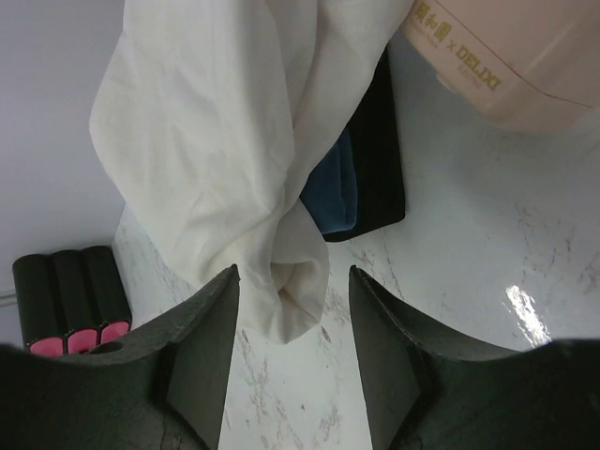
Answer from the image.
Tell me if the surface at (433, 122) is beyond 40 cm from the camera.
no
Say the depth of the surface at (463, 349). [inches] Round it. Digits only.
3
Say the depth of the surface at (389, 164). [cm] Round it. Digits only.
19
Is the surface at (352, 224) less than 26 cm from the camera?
yes
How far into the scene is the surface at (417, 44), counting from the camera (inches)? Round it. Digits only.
5
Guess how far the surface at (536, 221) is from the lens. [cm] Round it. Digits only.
15
